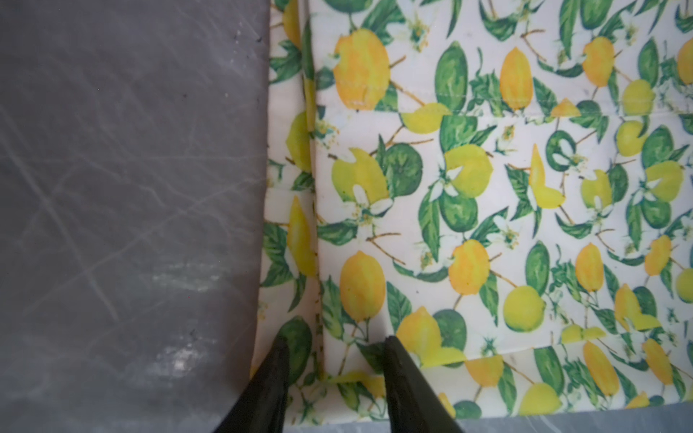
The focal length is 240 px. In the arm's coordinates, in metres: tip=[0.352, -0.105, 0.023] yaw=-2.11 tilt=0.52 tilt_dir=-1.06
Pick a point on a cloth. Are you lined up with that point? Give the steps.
Cloth: at (480, 200)
Going straight down, the gripper lands at: (339, 349)
Gap right in the picture: about 0.065 m
Gap up in the picture: about 0.054 m
Picture right, in the arm's axes = (cos(yaw), sin(yaw)) = (cos(-2.11), sin(-2.11)) = (-0.513, -0.858)
Picture up, in the arm's axes = (-sin(yaw), cos(yaw)) = (0.858, -0.513)
Move = gap right * picture right + gap up * picture up = 0.065 * (-0.513, -0.858) + 0.054 * (0.858, -0.513) = (0.013, -0.083) m
Goal = tip + move = (0.352, -0.105) + (0.013, -0.083) = (0.365, -0.188) m
Distance to move = sqrt(0.013^2 + (-0.083)^2) = 0.084 m
Lined up (within 0.02 m)? 0.084 >= 0.02, so no
